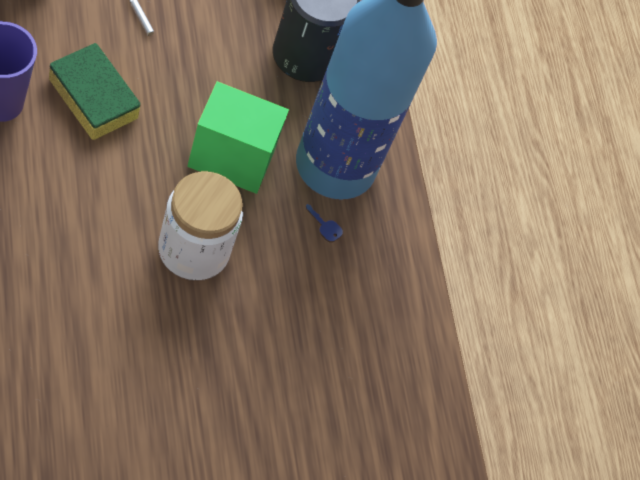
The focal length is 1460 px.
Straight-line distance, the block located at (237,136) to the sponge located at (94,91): 0.17 m.
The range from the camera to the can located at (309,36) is 1.51 m.
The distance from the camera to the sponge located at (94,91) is 1.49 m.
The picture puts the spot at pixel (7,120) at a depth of 1.48 m.
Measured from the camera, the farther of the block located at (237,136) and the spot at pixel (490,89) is the spot at pixel (490,89).
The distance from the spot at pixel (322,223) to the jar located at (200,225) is 0.18 m.
